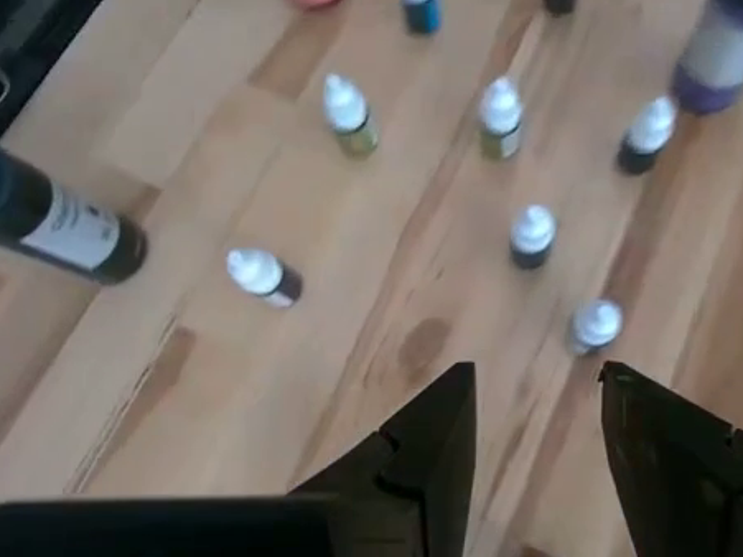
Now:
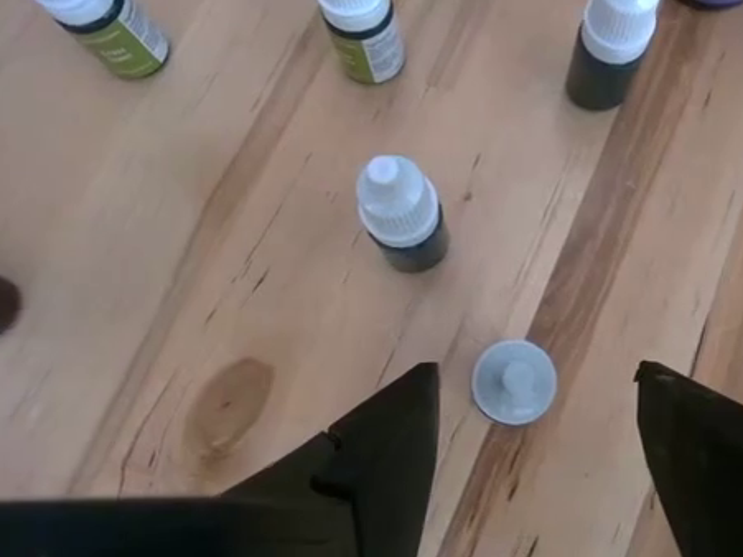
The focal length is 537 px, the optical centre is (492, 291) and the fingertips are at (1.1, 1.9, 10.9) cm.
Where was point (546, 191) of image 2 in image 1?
[607, 222]
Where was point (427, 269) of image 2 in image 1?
[538, 266]
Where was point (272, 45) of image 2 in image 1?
[439, 136]
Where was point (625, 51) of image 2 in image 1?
[653, 147]
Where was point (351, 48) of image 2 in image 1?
[493, 142]
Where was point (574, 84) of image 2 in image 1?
[622, 161]
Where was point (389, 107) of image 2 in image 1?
[511, 173]
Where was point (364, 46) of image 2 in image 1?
[502, 141]
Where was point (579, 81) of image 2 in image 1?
[624, 159]
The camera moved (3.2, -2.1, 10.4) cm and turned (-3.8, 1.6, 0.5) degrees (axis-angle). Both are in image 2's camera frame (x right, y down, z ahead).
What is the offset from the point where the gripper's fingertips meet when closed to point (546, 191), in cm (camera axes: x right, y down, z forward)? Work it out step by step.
Same point in image 1: (607, 222)
Lens distortion: small
Without the rotation = (607, 222) rotated by (3.8, -1.6, -0.5) degrees = (592, 185)
Disparity in x = 592 - 546 = 46 px
Pixels from centre = 592 - 492 = 100 px
Depth = (focal length · move right - pixels from centre · move ahead) / disparity = (537 · 3.2 - 100 · 10.4) / 46 = (1718.4 - 1040) / 46 = 678.4 / 46 = 14.7 cm
Right of the camera = (x - centre x) · depth / focal length = (546 - 492) · 14.7 / 537 = 1.5 cm
Down from the camera = (y - centre y) · depth / focal length = (191 - 291) · 14.7 / 537 = -2.7 cm
From the fingertips = (right, down, depth) - fingertips = (1.5, -2.7, 14.7) - (1.1, 1.9, 10.9) = (0.4, -4.6, 3.8) cm
If I closed now, would that point be between the fingertips? no
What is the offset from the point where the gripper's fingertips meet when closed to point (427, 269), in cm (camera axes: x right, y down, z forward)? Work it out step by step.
Same point in image 1: (538, 266)
Lens distortion: small
Without the rotation = (538, 266) rotated by (3.8, -1.6, -0.5) degrees = (523, 230)
Disparity in x = 523 - 427 = 96 px
Pixels from centre = 523 - 492 = 31 px
Depth = (focal length · move right - pixels from centre · move ahead) / disparity = (537 · 3.2 - 31 · 10.4) / 96 = (1718.4 - 322.4) / 96 = 1396 / 96 = 14.5 cm
Right of the camera = (x - centre x) · depth / focal length = (427 - 492) · 14.5 / 537 = -1.8 cm
Down from the camera = (y - centre y) · depth / focal length = (269 - 291) · 14.5 / 537 = -0.6 cm
From the fingertips = (right, down, depth) - fingertips = (-1.8, -0.6, 14.5) - (1.1, 1.9, 10.9) = (-2.9, -2.5, 3.6) cm
If I closed now, would that point be between the fingertips? no
